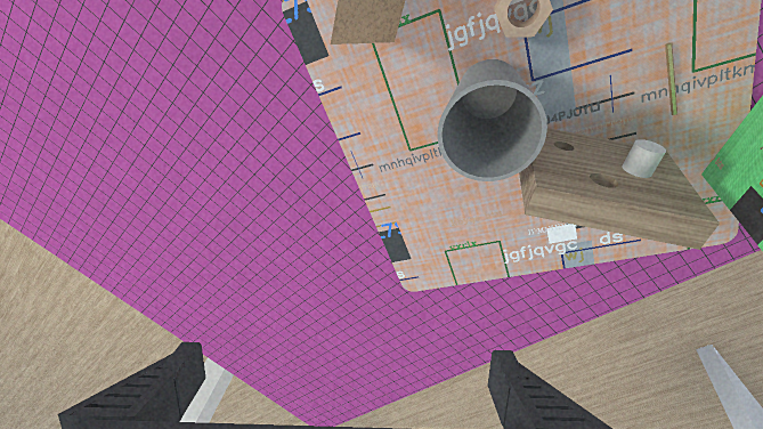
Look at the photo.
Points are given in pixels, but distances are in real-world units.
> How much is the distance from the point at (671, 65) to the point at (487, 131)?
~129 mm.
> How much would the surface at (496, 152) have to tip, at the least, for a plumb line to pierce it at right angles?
~83 degrees.
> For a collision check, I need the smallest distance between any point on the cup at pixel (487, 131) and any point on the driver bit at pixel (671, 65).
~94 mm.
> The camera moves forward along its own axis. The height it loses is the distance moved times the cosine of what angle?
~34 degrees.
